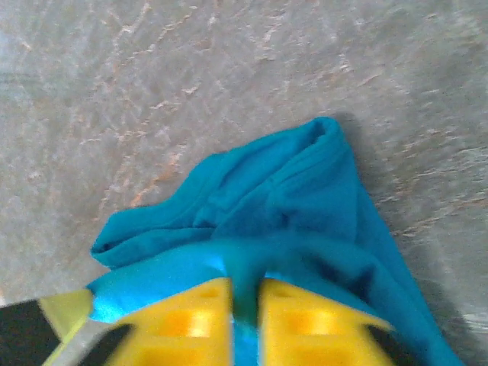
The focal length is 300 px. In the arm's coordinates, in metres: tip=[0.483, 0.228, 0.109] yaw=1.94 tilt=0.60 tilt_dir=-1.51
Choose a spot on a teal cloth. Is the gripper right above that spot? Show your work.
Teal cloth: pixel (278, 207)
Spot straight below the gripper: (324, 217)
Gap right in the picture ≈ -0.024 m
Gap up in the picture ≈ 0.002 m
Picture right, in the arm's axes = (cos(yaw), sin(yaw)) = (cos(1.94), sin(1.94)) = (-0.361, 0.933)
Picture up, in the arm's axes = (-sin(yaw), cos(yaw)) = (-0.933, -0.361)
Move = gap right · picture right + gap up · picture up = -0.024 · (-0.361, 0.933) + 0.002 · (-0.933, -0.361) = (0.007, -0.023) m
Goal = tip + move = (0.483, 0.228) + (0.007, -0.023) = (0.490, 0.205) m
Distance to move = √(0.007² + (-0.023)²) = 0.024 m
Lined up (within 0.02 m)? 0.024 ≥ 0.02, so no
